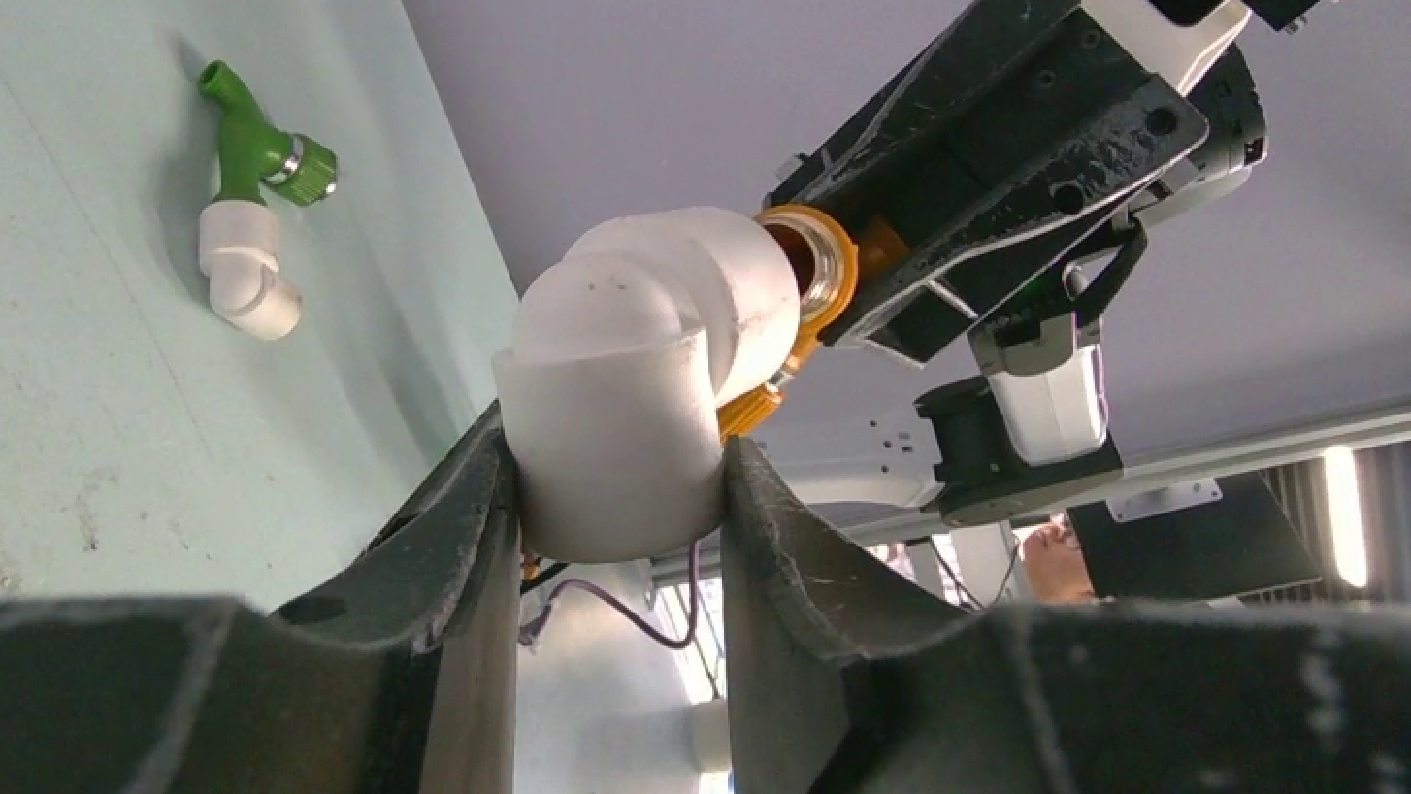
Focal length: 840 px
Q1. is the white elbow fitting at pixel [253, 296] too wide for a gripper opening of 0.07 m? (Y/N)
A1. N

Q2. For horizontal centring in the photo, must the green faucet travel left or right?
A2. right

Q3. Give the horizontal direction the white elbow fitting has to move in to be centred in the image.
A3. right

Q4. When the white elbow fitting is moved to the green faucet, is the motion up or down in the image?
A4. up

